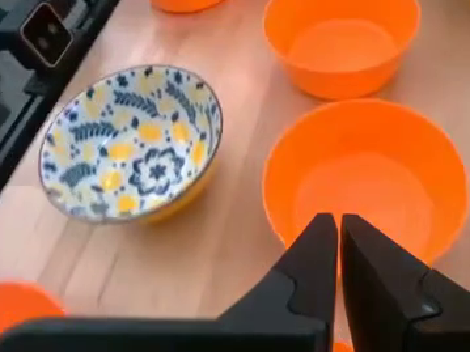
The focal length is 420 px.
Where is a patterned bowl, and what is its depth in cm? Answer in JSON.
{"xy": [131, 143], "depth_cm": 31.7}
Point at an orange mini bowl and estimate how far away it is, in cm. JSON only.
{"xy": [343, 13], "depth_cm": 37.5}
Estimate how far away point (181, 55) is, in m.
0.386
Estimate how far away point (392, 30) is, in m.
0.356
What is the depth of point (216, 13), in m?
0.409
